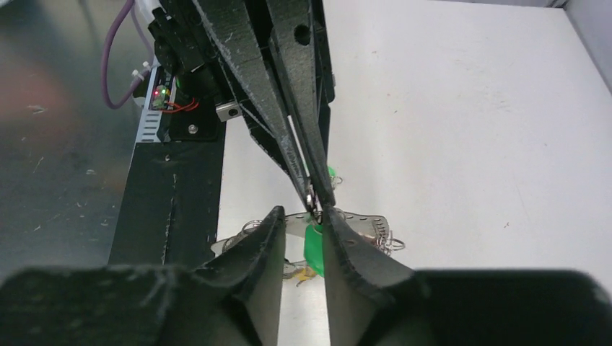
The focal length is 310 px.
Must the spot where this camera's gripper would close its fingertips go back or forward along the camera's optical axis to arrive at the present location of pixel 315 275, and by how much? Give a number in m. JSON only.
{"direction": "forward", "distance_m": 0.240}

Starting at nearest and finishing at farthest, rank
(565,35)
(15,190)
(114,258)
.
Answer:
1. (114,258)
2. (15,190)
3. (565,35)

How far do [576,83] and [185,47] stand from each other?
0.694 metres

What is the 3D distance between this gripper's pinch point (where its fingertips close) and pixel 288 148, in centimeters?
3.1

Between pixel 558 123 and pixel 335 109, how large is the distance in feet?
1.302

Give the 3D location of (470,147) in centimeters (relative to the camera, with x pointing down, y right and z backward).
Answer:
(-4.5, 26.1, -49.6)

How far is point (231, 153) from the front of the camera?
452mm

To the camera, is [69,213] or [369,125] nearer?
[69,213]

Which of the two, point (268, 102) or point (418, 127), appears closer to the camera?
point (268, 102)

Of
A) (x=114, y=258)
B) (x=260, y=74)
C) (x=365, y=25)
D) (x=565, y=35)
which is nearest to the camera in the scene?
(x=260, y=74)

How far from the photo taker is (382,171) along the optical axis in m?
0.462

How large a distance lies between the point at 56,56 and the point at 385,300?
2.128 feet

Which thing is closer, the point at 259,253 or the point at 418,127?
the point at 259,253

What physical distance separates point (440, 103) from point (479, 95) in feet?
0.269

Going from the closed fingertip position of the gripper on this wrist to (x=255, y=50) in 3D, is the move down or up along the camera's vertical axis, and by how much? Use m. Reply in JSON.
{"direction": "up", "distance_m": 0.075}

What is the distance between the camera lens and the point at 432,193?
0.453 metres

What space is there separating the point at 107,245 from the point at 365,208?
33.6 centimetres

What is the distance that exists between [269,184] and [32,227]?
29.8 cm

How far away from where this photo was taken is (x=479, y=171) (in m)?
0.478

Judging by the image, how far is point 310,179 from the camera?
0.150 metres

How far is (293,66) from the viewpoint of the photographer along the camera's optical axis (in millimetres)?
144

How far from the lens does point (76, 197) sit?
1.329 ft

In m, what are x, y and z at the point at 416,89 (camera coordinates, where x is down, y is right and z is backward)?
(-0.149, 0.190, -0.537)

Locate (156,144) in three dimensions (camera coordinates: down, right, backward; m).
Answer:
(-0.045, -0.215, -0.446)

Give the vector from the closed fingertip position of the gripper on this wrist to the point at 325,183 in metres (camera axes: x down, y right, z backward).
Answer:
(-0.014, 0.011, -0.002)

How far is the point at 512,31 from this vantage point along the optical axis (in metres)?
0.634

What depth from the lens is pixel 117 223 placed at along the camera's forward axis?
39.5cm
